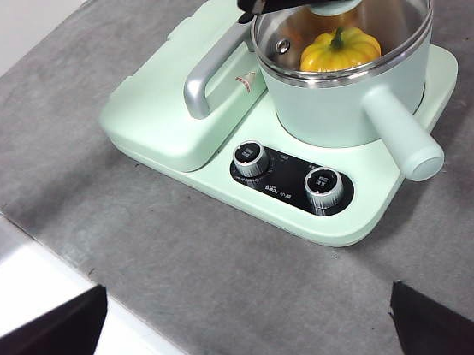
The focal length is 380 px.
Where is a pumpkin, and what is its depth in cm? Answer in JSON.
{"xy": [341, 49], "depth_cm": 37.8}
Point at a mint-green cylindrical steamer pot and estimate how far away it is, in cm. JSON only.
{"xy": [360, 104], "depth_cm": 33.1}
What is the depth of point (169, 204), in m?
0.480
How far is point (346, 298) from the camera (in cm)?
35.6
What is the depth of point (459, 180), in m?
0.386
